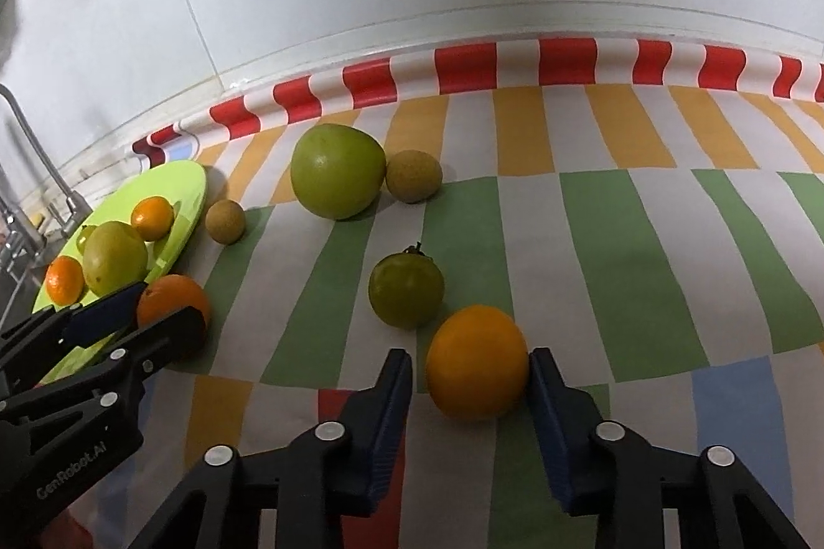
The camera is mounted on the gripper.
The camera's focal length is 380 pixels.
To guide a person at the camera from the small orange @ [153, 214] to the green tomato @ [406, 290], do I say go right or left? Answer in JSON.

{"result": "right"}

To make the green tomato @ [406, 290] bump the small orange @ [153, 214] by a sideways shove, should the shove go leftward or rightward, as the camera sees it? Answer in JSON.

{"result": "leftward"}

To centre the green plate @ [181, 180] in the photo, should the camera be panned left or right? Answer in JSON.

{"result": "left"}

